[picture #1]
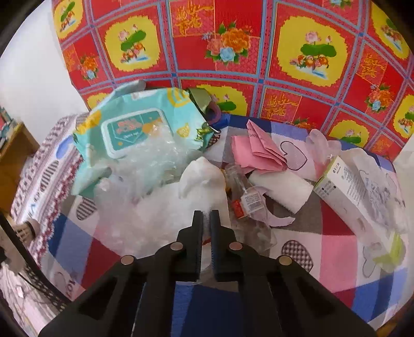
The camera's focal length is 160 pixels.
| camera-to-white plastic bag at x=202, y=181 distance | 5.4 inches. |
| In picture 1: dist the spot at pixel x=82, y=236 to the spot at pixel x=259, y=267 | 9.2 inches. |
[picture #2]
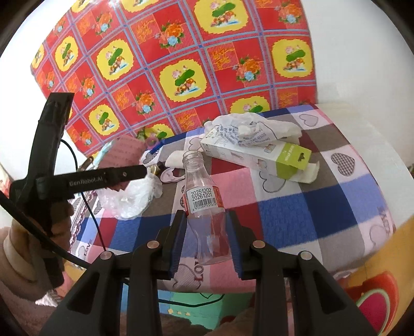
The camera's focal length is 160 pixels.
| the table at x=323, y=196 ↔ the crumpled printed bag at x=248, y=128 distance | 6.2 inches. |
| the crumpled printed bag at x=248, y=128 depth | 9.0 inches. |
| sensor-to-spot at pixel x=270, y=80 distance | 13.3 inches. |
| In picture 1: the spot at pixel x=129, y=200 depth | 6.7 inches. |
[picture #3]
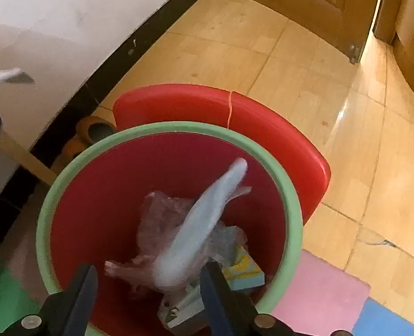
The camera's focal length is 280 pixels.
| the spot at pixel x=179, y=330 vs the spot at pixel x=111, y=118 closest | The spot at pixel x=179, y=330. |
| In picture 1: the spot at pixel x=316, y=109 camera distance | 8.6 inches. |
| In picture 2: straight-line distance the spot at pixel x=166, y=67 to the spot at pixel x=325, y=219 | 17.7 inches. |
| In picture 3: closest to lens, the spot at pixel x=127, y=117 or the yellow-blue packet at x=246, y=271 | The yellow-blue packet at x=246, y=271. |
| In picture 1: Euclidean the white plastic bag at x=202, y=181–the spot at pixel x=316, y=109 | 9.7 inches. |
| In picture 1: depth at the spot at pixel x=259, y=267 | 2.4 inches. |
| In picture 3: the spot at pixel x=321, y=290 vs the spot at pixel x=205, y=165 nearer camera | The spot at pixel x=205, y=165. |
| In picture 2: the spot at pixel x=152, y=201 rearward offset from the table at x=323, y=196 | 4.7 inches. |
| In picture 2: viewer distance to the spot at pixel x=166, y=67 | 12.8 inches. |
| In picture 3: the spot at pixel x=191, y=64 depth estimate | 40.9 inches. |
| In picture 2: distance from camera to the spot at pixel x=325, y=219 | 6.7 inches. |
